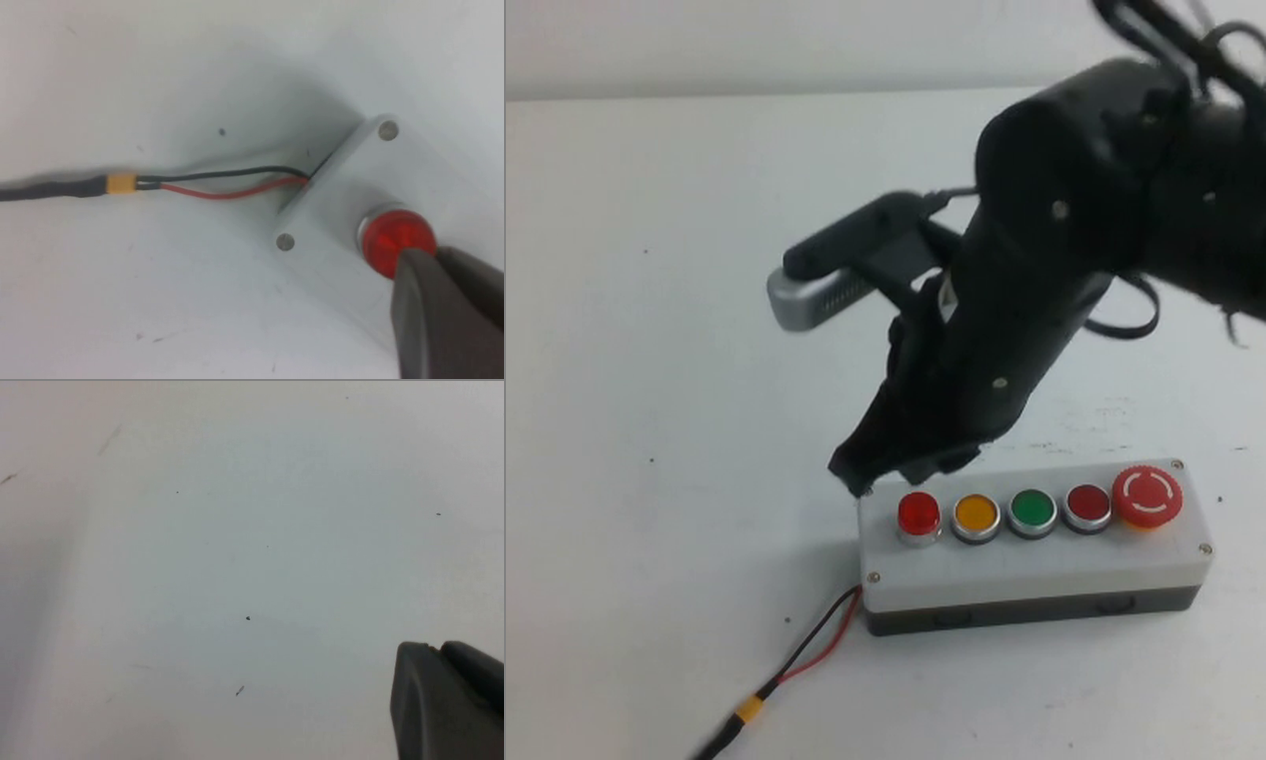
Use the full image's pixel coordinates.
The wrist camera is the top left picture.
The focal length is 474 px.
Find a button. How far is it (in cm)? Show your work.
Pixel: (391, 234)
Edges: (363, 255), (425, 219)
Apparent size = sqrt((425 - 363)^2 + (255 - 219)^2) = 72 px
Real size ≈ 2.6 cm
Distance = focal length * real size / apparent size = 474 * 2.6 / 72 = 17.1 cm
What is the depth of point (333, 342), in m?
0.27
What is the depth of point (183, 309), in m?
0.28
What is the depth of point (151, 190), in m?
0.27
